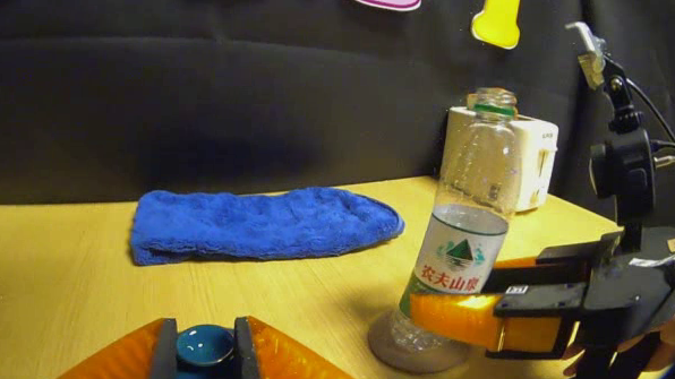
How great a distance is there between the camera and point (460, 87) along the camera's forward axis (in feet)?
2.073

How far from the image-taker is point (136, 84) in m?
0.370

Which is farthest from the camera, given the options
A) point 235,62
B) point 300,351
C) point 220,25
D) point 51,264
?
point 235,62

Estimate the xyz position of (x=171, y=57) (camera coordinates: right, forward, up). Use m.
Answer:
(-0.186, 0.372, 0.178)

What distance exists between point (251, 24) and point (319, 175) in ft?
0.949

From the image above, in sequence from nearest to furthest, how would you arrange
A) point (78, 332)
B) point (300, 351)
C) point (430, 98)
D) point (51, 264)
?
point (300, 351)
point (78, 332)
point (51, 264)
point (430, 98)

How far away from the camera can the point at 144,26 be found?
334 mm

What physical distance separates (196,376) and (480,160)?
7.90 inches

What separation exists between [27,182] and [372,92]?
0.535m

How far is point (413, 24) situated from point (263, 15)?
0.813ft

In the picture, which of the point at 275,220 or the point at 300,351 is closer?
the point at 300,351

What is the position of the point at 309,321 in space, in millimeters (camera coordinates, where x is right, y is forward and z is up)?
(-17, 318, -137)

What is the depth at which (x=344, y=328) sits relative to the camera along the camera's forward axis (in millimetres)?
314

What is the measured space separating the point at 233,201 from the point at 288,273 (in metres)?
0.167

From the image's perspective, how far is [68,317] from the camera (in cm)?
24.5

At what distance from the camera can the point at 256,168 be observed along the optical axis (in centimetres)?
52.7

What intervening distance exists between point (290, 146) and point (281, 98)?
8.6 cm

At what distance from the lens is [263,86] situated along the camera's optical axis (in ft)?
1.490

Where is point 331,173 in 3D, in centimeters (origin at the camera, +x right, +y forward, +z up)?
(-1.0, 60.0, 2.9)

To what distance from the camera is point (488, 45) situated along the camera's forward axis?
0.614m

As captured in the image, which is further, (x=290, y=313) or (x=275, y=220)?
(x=275, y=220)

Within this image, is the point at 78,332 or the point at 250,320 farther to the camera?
the point at 78,332

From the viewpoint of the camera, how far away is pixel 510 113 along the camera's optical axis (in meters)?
0.215
